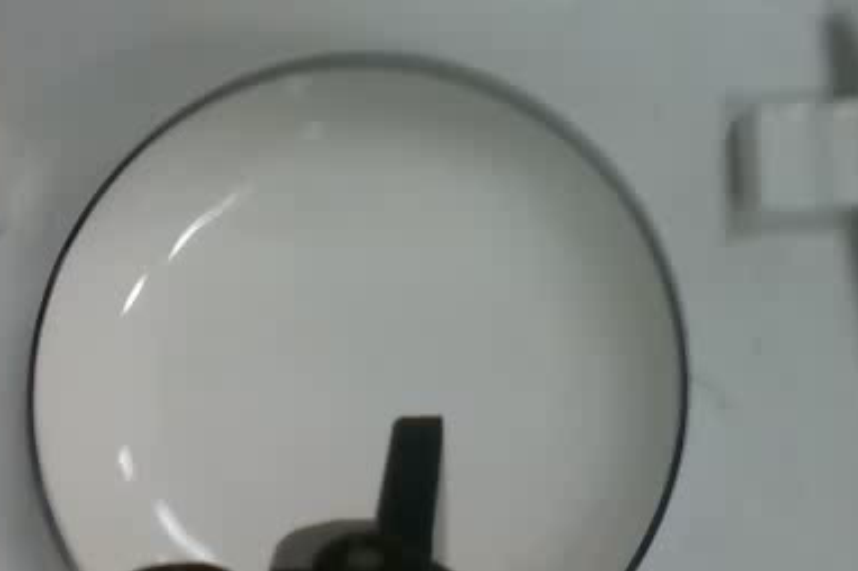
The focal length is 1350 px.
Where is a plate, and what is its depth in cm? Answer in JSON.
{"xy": [347, 246], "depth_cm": 41.3}
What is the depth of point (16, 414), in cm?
40.7
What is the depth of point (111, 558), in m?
0.39
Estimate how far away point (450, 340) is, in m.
0.41
